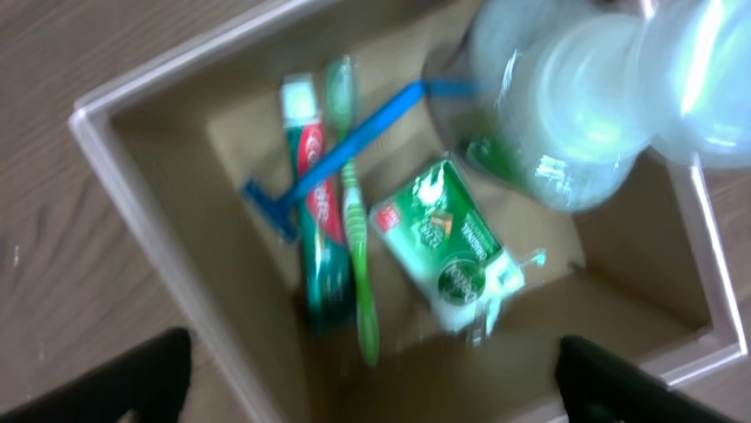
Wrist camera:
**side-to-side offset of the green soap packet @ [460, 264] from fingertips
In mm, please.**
right: 47 mm

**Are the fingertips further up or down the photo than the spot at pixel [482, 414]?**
up

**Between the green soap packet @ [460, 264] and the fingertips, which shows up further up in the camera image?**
the green soap packet @ [460, 264]

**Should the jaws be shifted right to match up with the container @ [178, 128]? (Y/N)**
N

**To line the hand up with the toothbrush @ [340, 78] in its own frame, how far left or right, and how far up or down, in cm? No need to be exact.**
left: 2 cm / up: 5 cm

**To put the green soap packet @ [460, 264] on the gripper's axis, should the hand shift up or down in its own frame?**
down

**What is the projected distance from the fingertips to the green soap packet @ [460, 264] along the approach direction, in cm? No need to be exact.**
11 cm

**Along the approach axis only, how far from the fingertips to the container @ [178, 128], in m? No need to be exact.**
0.12 m

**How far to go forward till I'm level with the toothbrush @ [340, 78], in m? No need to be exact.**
0.15 m

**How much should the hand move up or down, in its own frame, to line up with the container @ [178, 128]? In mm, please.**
up: 27 mm

